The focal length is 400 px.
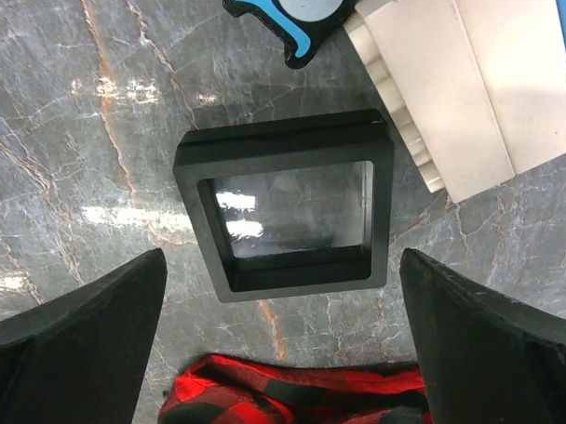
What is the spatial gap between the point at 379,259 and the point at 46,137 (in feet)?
0.423

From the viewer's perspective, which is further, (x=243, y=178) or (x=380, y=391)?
(x=380, y=391)

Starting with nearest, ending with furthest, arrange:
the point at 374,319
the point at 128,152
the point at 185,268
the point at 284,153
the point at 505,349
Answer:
the point at 505,349 < the point at 284,153 < the point at 128,152 < the point at 185,268 < the point at 374,319

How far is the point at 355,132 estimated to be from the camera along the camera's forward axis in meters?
0.126

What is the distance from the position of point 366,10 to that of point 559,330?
0.261ft

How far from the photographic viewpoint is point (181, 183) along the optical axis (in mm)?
128

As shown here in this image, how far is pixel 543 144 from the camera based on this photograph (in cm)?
11.1

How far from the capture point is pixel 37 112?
0.136 m

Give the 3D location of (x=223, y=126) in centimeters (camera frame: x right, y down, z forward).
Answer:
(-2.0, -3.0, 14.0)

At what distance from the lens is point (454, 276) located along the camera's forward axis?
113mm

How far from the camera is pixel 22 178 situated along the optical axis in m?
0.151

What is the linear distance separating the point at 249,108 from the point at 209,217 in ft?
0.131

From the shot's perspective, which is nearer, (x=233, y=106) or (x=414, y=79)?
(x=414, y=79)

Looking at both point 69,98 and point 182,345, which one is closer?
point 69,98

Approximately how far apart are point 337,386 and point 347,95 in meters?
0.169

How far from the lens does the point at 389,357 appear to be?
0.753 feet

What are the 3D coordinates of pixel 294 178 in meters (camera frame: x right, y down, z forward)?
(0.004, -0.013, 0.154)

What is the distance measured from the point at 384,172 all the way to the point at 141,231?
10.2cm

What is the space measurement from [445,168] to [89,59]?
0.114 metres

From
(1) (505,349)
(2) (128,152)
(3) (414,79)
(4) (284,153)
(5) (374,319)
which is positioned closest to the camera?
(1) (505,349)

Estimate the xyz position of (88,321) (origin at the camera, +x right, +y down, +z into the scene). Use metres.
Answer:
(-0.044, 0.025, 0.092)

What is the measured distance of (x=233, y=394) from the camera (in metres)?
0.234

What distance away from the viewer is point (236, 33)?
0.400 ft
